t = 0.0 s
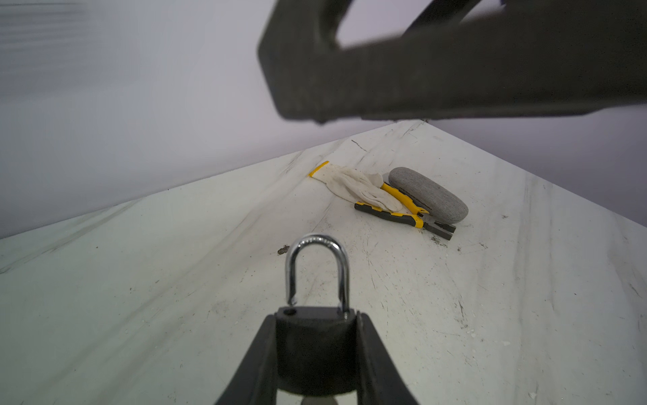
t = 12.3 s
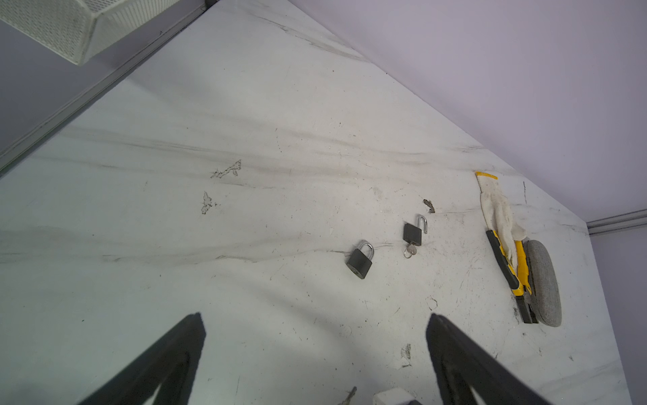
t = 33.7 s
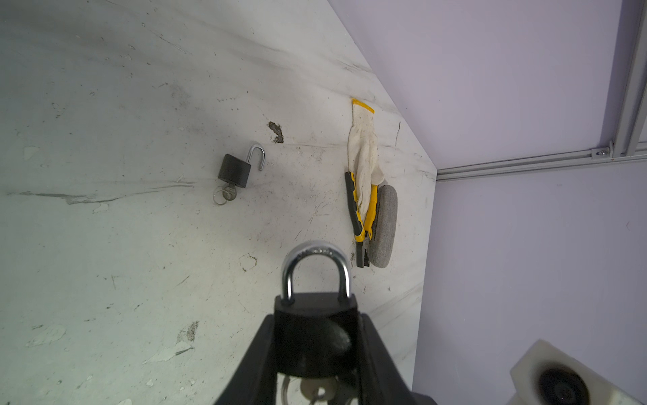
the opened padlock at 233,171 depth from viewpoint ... 267 mm
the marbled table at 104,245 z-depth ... 196 mm
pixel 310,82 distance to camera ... 374 mm
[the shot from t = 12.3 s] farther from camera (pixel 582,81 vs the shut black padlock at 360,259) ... pixel 582,81
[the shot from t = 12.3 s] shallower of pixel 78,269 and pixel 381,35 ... pixel 78,269
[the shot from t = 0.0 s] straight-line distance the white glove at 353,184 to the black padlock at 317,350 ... 407 mm
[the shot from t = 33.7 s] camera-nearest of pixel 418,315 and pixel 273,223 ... pixel 273,223
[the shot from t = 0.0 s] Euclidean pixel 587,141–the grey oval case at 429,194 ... 388 mm
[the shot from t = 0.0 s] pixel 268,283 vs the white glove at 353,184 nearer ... pixel 268,283
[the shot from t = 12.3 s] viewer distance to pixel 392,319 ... 337 mm
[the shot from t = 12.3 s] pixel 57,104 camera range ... 276 mm
